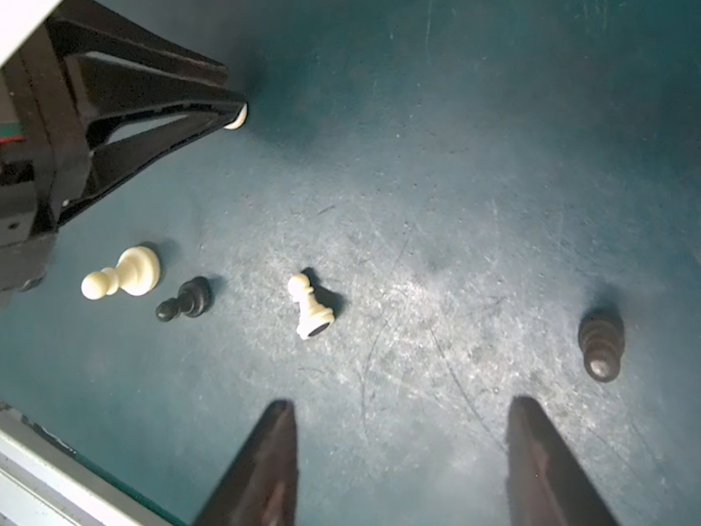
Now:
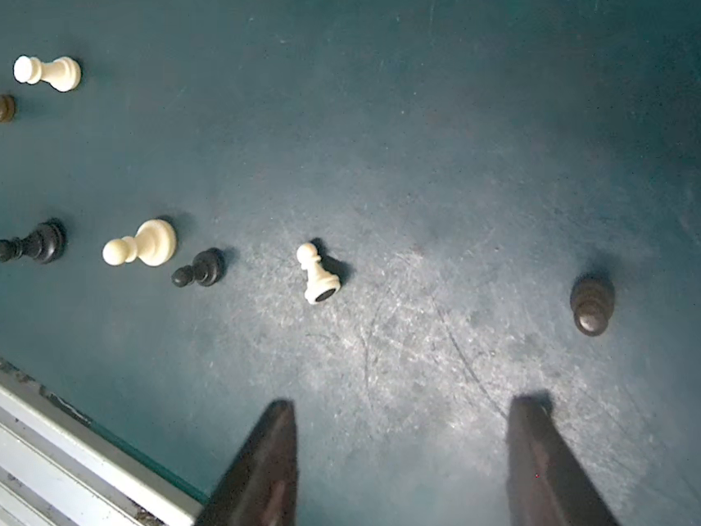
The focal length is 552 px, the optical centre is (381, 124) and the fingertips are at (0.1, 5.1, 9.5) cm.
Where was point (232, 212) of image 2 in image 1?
[218, 239]
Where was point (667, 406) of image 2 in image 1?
[680, 448]
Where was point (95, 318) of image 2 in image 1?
[77, 347]
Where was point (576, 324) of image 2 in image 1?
[586, 366]
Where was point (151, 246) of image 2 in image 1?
[133, 274]
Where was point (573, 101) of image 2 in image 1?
[580, 126]
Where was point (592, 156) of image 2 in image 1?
[600, 184]
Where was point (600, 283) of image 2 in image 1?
[609, 320]
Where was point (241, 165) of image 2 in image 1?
[228, 189]
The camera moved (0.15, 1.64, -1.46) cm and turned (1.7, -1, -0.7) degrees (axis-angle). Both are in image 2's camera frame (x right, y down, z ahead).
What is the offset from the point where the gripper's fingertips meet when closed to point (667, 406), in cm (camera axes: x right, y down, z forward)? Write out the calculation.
Same point in image 1: (680, 448)
Lens distortion: small
With the camera's turn undone = (680, 448) rotated by (-1.7, 1, 0.7) degrees = (694, 478)
Shift in y = 478 - 406 = 72 px
Pixels from centre = 478 - 124 = 354 px
Depth = (focal length * move down - pixels from centre * move ahead) / shift = (552 * 1.64 - 354 * (-1.46)) / 72 = (905.28 - (-516.84)) / 72 = 1422.12 / 72 = 19.8 cm
Right of the camera: about 10.3 cm
Down from the camera: about 9.4 cm
From the fingertips = (right, down, depth) - fingertips = (10.3, 9.4, 19.8) - (0.1, 5.1, 9.5) = (10.2, 4.3, 10.3) cm
Is that point where the fingertips would close? no
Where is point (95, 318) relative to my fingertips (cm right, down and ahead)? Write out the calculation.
Same point in image 1: (77, 347)
Lens distortion: small
With the camera's turn undone = (77, 347) rotated by (-1.7, 1, 0.7) degrees = (83, 360)
Shift in y = 360 - 318 = 42 px
Pixels from centre = 360 - 124 = 236 px
Depth = (focal length * move down - pixels from centre * move ahead) / shift = (552 * 1.64 - 236 * (-1.46)) / 42 = (905.28 - (-344.56)) / 42 = 1249.84 / 42 = 29.8 cm
Right of the camera: about -15.5 cm
Down from the camera: about 9.8 cm
From the fingertips = (right, down, depth) - fingertips = (-15.5, 9.8, 29.8) - (0.1, 5.1, 9.5) = (-15.6, 4.7, 20.3) cm
Is that point where the fingertips would close? no
